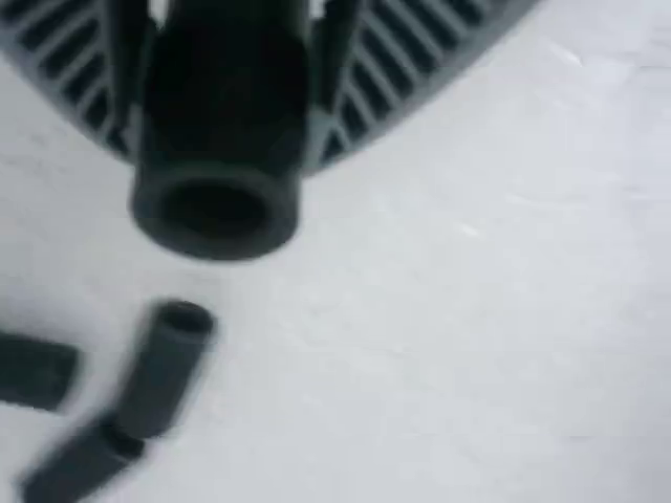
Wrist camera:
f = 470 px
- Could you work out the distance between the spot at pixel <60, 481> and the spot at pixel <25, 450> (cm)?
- Approximately 2.3cm.
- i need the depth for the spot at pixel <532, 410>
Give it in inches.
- It's 8.4in away.
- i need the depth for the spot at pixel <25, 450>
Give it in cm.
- Somewhere near 20.9cm.
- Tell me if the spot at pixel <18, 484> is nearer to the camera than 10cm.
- no
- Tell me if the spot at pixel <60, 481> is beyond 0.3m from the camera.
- no
